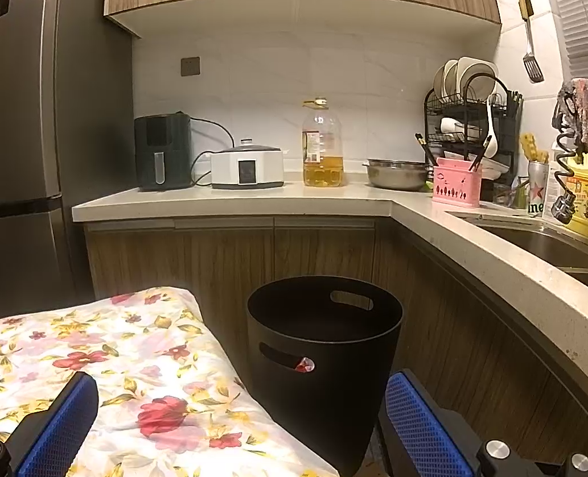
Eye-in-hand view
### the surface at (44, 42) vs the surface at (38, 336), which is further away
surface at (44, 42)

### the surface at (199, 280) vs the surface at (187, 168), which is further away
surface at (187, 168)

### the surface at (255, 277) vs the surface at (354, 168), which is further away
surface at (354, 168)

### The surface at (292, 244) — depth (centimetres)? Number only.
101.5

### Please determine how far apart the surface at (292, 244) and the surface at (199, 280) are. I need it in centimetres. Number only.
30.1

